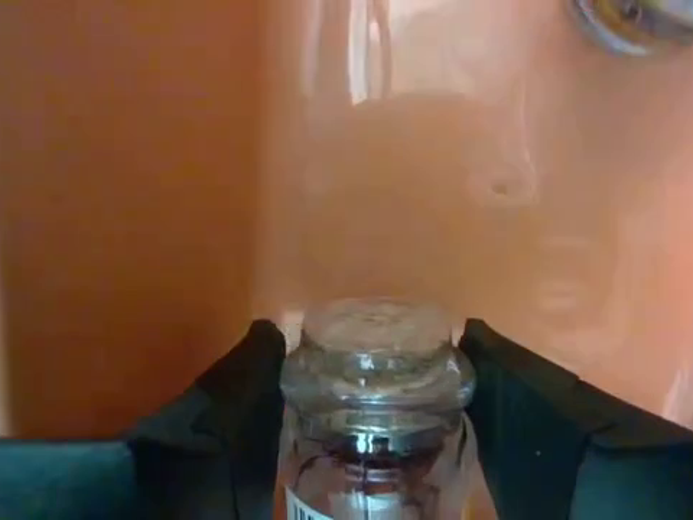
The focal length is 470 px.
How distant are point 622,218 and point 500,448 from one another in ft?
0.223

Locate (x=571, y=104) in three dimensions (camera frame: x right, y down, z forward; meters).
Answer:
(0.052, -0.036, 0.110)

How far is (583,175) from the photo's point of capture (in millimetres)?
114

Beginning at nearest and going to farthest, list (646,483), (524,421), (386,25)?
(646,483) < (524,421) < (386,25)

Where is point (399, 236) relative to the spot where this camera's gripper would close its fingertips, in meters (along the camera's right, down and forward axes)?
(0.008, -0.026, 0.007)

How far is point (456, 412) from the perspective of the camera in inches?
3.18

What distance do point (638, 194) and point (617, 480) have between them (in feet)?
0.269

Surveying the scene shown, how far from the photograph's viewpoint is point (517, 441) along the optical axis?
0.251ft

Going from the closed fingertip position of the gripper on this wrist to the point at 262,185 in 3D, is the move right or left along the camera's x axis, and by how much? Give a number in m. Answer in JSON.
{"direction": "left", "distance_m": 0.025}

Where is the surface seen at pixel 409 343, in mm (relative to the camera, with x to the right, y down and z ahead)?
(11, 14, 82)

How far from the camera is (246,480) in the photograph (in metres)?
0.066

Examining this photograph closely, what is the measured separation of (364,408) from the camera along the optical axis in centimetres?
7.4

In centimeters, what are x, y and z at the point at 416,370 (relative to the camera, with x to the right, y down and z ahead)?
(1.2, 1.9, 7.9)

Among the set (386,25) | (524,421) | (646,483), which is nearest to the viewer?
(646,483)

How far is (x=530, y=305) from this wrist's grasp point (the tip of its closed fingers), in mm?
45

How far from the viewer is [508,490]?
0.080 metres

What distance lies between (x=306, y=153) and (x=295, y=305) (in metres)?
0.039

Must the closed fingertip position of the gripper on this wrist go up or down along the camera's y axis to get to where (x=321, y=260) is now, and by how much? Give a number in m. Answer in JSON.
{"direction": "up", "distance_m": 0.020}

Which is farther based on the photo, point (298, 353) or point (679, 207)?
point (679, 207)

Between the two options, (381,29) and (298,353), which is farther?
(381,29)

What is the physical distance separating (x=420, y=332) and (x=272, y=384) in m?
0.028

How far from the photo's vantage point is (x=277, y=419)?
86mm

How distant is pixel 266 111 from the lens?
109mm

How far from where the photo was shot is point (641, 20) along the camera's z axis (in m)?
0.101

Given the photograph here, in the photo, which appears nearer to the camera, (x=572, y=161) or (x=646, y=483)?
(x=646, y=483)

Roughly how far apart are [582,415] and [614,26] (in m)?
0.085

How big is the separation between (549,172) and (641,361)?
56 mm
